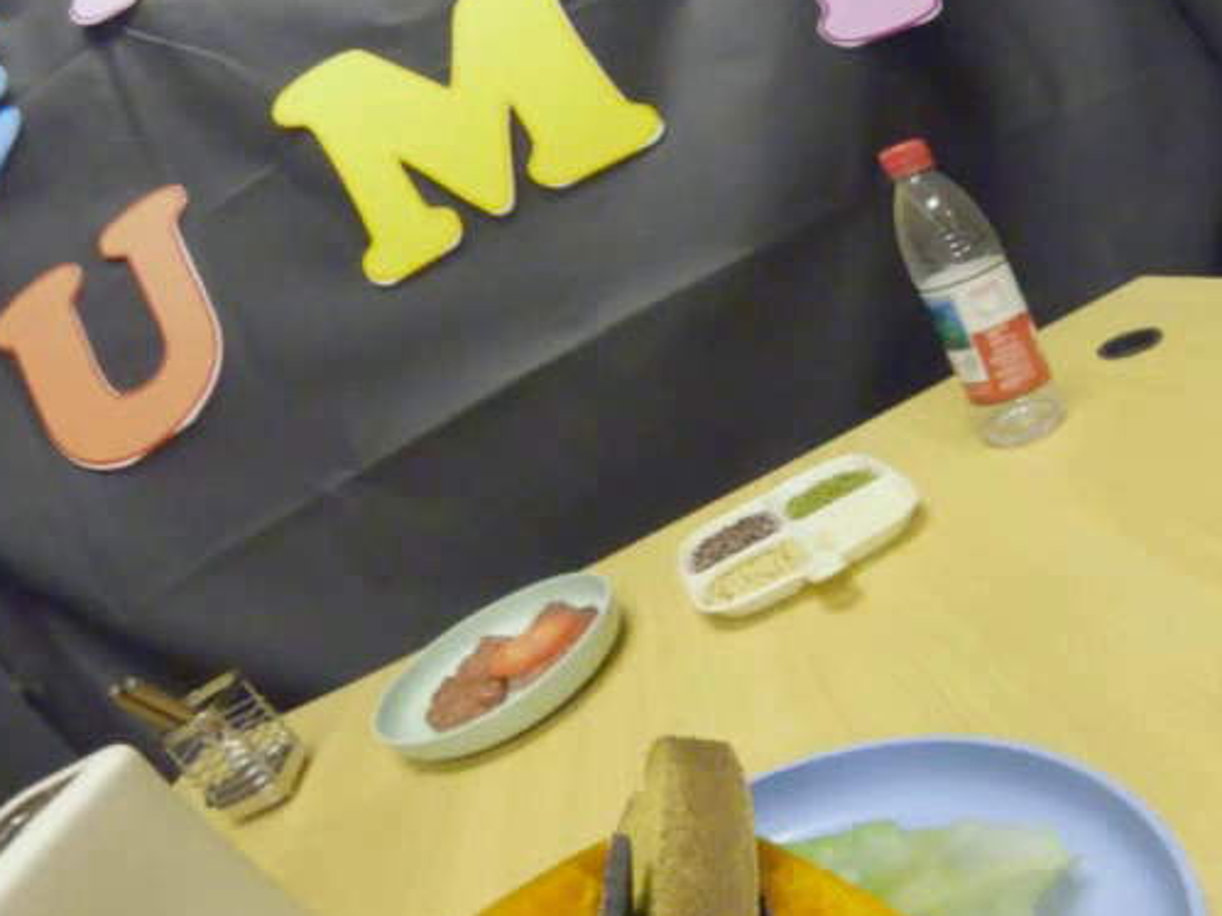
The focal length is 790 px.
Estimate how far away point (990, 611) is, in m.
0.355
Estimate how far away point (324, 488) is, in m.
0.787
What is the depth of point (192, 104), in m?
0.674
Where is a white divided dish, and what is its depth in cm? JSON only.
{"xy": [877, 510], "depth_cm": 49.3}
